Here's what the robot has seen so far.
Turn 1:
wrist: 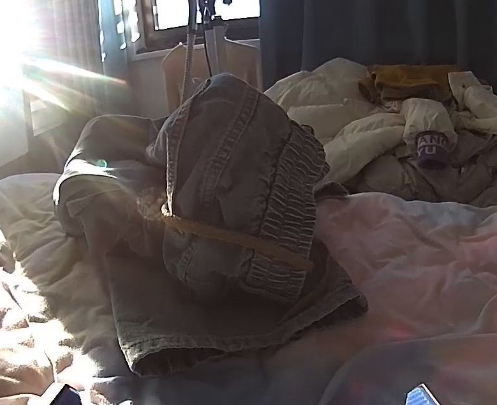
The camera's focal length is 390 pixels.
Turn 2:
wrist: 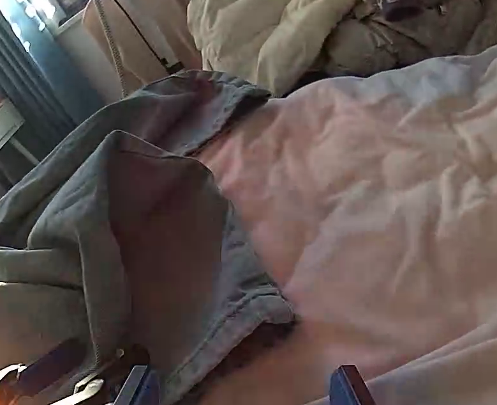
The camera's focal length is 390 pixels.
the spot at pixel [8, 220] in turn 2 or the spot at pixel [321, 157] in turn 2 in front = the spot at pixel [321, 157] in turn 2
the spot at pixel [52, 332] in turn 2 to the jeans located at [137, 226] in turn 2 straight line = 0.095 m
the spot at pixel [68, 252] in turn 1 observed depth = 0.465 m
